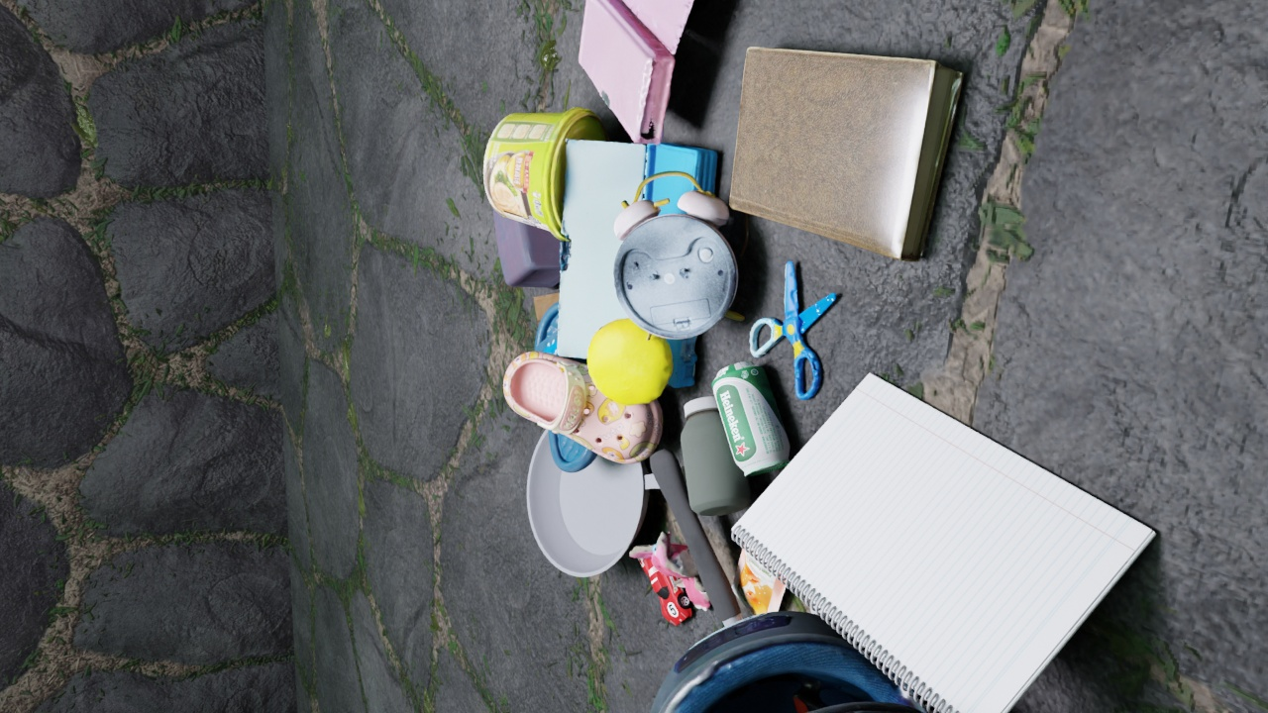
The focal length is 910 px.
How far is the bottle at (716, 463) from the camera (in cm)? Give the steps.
Opposite edges: (695, 398), (724, 515)
Real size across the view ~ 11.7 cm
Apparent size = sqrt((724 - 695)**2 + (515 - 398)**2) = 121 px
Distance = focal length * real size / apparent size = 910 * 11.7 / 121 = 88.0 cm
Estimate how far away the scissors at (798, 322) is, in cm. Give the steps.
Opposite edges: (789, 260), (804, 400)
Real size across the view ~ 12.7 cm
Apparent size = sqrt((804 - 789)**2 + (400 - 260)**2) = 141 px
Distance = focal length * real size / apparent size = 910 * 12.7 / 141 = 82.0 cm
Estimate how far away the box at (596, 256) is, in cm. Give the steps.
Opposite edges: (699, 148), (672, 388)
Real size across the view ~ 25.7 cm
Apparent size = sqrt((699 - 672)**2 + (388 - 148)**2) = 242 px
Distance = focal length * real size / apparent size = 910 * 25.7 / 242 = 96.6 cm
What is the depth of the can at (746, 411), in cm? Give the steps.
Opposite edges: (732, 364), (768, 471)
Real size across the view ~ 10.6 cm
Apparent size = sqrt((768 - 732)**2 + (471 - 364)**2) = 113 px
Distance = focal length * real size / apparent size = 910 * 10.6 / 113 = 85.4 cm
